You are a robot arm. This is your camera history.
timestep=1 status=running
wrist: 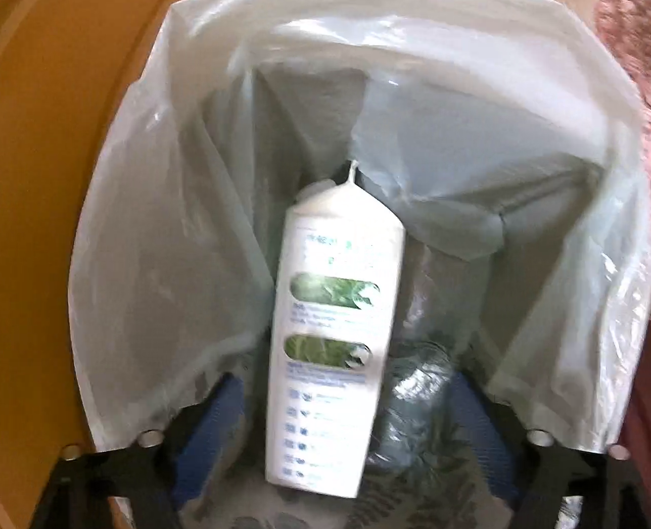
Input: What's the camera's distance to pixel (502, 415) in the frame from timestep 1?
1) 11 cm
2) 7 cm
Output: 2
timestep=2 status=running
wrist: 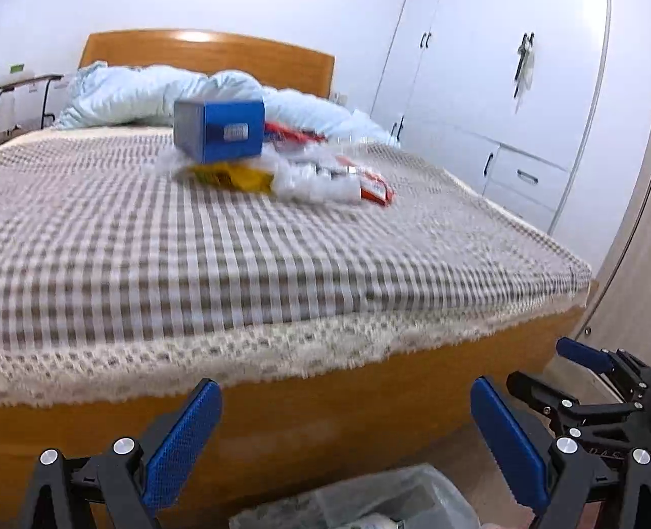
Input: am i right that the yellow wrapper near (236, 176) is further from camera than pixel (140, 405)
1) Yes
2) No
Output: 1
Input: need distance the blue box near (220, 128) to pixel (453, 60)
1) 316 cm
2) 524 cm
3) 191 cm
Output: 3
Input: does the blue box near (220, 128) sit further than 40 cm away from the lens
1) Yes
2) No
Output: 2
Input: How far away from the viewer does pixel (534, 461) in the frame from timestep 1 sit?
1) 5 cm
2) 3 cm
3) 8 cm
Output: 1
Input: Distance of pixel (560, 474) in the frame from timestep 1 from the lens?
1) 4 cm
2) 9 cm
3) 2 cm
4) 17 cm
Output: 1
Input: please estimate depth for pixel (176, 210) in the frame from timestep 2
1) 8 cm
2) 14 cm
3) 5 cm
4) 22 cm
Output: 4
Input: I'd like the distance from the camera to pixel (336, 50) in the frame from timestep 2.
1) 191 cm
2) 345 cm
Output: 1
